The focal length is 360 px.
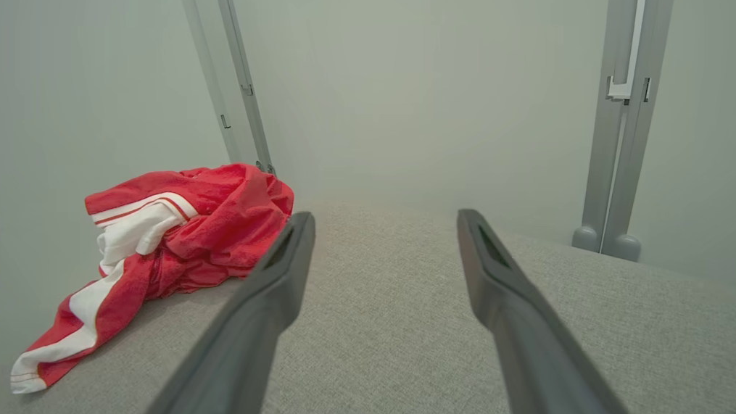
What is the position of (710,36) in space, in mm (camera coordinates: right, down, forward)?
(445, -221, 429)

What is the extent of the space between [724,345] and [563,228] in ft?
1.443

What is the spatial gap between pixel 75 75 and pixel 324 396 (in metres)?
0.781

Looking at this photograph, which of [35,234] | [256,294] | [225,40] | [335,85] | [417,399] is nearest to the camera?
[256,294]

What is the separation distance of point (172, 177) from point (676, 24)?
67.2 cm

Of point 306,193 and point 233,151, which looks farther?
point 306,193

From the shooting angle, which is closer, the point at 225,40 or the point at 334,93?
the point at 334,93

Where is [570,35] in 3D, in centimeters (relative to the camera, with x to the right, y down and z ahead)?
(31.6, -26.7, 53.4)

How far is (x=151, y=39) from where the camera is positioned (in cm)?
74.5

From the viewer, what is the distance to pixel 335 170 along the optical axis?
1.034m

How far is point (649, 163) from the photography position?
1.753ft

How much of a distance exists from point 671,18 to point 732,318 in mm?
406

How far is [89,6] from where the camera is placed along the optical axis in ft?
2.150

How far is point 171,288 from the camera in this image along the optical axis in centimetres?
38.5

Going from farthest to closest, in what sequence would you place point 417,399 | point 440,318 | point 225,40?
point 225,40
point 440,318
point 417,399

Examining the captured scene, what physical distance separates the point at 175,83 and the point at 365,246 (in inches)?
26.11

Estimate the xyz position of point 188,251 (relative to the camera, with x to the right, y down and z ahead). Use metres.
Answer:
(-0.175, 0.043, 0.351)

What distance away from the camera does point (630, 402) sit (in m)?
0.217

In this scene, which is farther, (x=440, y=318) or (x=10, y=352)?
(x=10, y=352)

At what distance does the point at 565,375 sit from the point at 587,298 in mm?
293

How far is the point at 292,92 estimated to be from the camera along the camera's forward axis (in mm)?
1024

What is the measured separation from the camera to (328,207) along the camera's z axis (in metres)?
0.553

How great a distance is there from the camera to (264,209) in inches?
15.56
